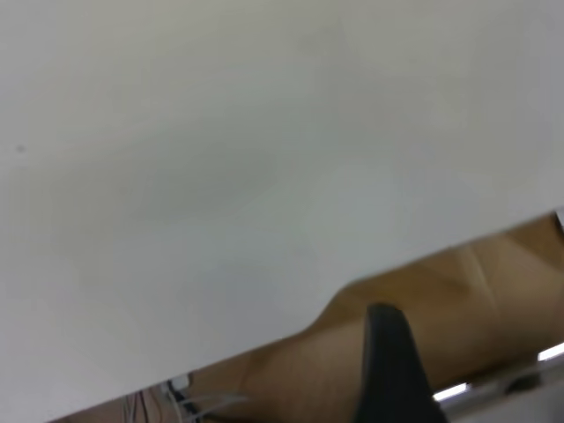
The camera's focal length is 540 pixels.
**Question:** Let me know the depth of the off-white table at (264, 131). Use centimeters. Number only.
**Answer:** 50.0

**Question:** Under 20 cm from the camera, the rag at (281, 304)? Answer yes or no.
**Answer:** Can't see any rag

